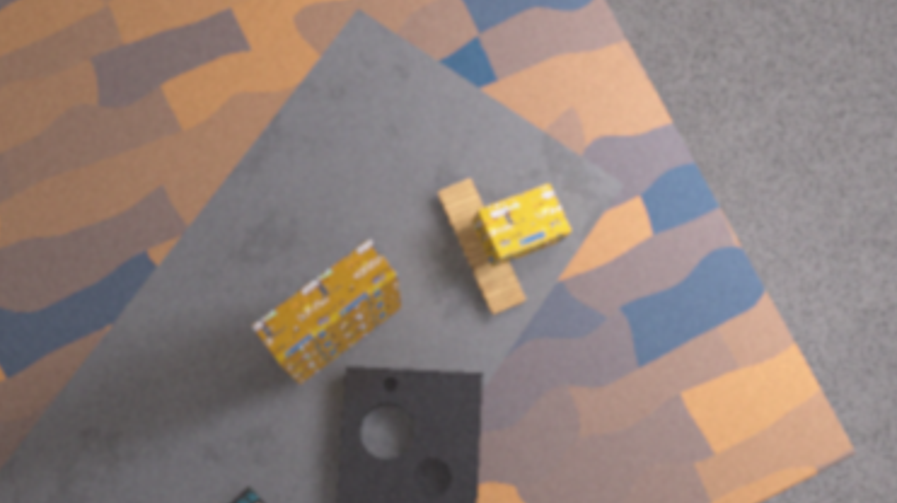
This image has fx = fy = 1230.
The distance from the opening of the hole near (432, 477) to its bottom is 1.2 cm.
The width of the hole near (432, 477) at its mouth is 3.4 cm.
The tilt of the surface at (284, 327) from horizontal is 0°.
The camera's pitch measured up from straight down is 12°.
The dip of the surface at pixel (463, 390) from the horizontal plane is 0°.
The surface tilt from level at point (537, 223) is 12°.
